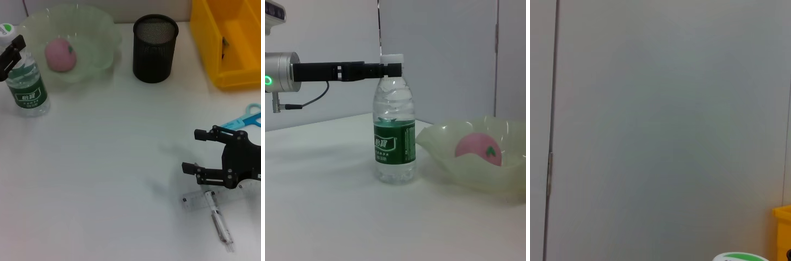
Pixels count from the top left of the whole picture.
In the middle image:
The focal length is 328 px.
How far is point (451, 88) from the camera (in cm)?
70.3
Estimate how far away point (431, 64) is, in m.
0.75
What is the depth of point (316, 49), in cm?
85.7
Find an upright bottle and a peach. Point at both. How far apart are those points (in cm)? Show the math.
Upright bottle: at (394, 136), depth ≈ 44.3 cm
Peach: at (478, 148), depth ≈ 47.1 cm
Difference across the image ≈ 12.3 cm
Depth difference = 47.1 - 44.3 = 2.8 cm
Straight-line distance = sqrt(difference across the image^2 + depth difference^2) = sqrt(12.3^2 + 2.8^2) = 12.6 cm
